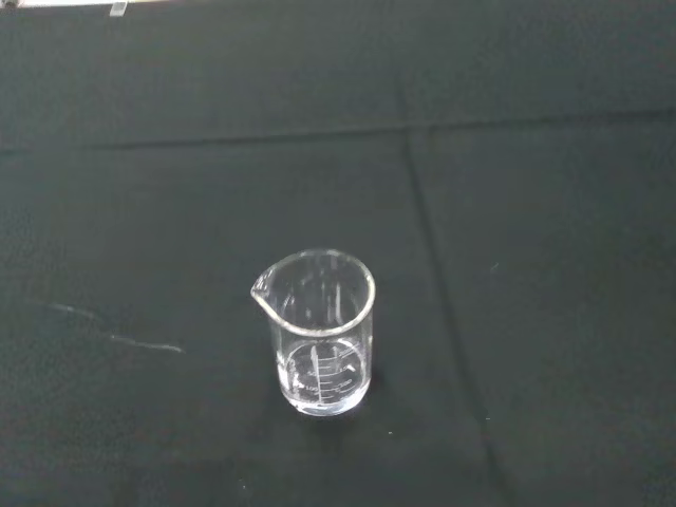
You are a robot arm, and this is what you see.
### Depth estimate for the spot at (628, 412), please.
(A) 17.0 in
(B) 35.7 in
A

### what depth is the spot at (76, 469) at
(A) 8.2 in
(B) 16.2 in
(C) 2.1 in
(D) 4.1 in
B

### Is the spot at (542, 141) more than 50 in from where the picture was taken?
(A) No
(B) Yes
A

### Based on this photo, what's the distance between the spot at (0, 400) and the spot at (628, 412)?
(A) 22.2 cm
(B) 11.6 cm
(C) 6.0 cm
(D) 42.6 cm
D

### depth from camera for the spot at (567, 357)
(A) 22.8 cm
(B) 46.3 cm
B

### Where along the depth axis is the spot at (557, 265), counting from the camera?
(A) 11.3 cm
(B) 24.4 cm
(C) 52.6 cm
C

